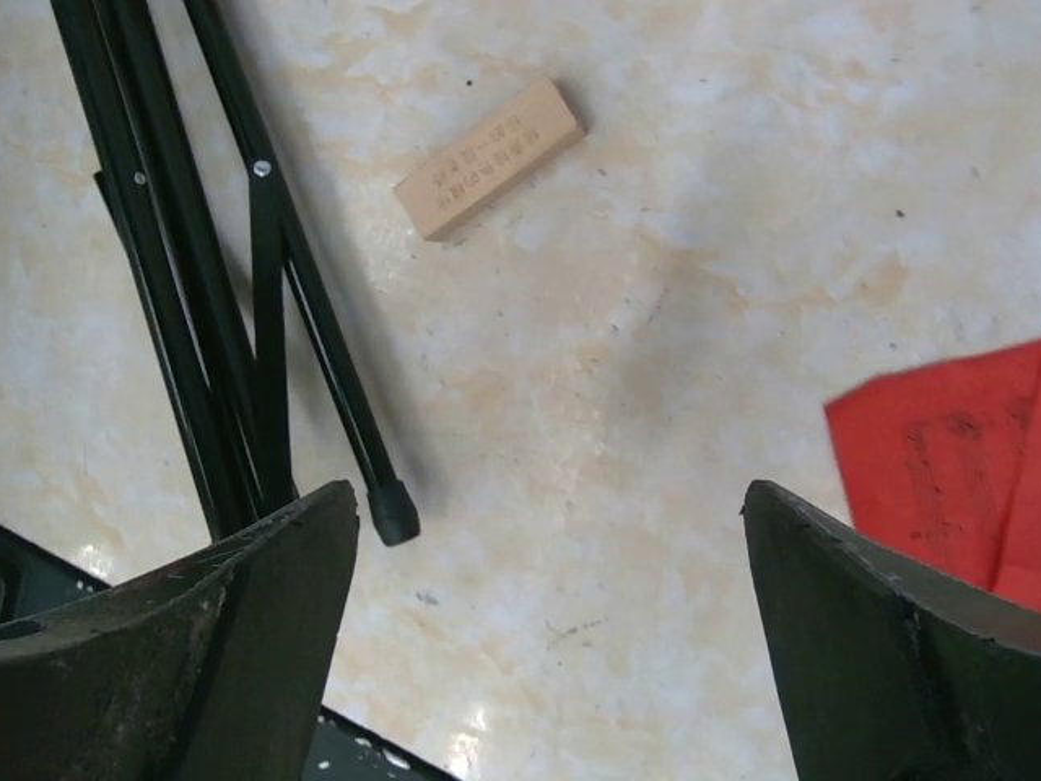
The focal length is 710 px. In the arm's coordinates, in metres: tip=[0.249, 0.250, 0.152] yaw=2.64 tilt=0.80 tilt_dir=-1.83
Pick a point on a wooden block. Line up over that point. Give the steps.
Wooden block: pixel (527, 130)
Spot straight below the gripper: (637, 415)
Offset right in the picture ~ -0.040 m
Offset up in the picture ~ 0.108 m
Picture right, in the arm's axes = (cos(yaw), sin(yaw)) = (cos(2.64), sin(2.64)) = (-0.877, 0.481)
Picture up, in the arm's axes = (-sin(yaw), cos(yaw)) = (-0.481, -0.877)
Move = offset right * picture right + offset up * picture up = -0.040 * (-0.877, 0.481) + 0.108 * (-0.481, -0.877) = (-0.017, -0.114) m
New position = tip + move = (0.249, 0.250) + (-0.017, -0.114) = (0.232, 0.136) m
Distance to move = sqrt((-0.017)**2 + (-0.114)**2) = 0.115 m
Lined up before the move (within 0.02 m)? 0.115 >= 0.02, so no
